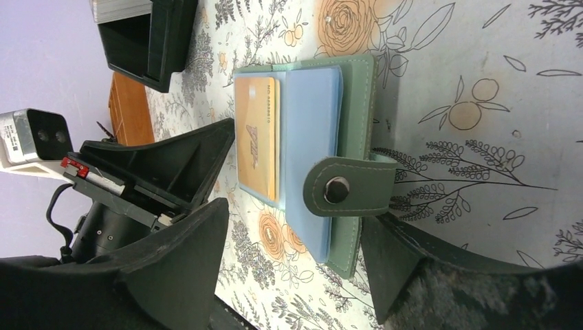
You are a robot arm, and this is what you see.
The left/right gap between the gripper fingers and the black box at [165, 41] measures 13 cm left.
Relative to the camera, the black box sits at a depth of 29 cm.
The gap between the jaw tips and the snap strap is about 5 cm.
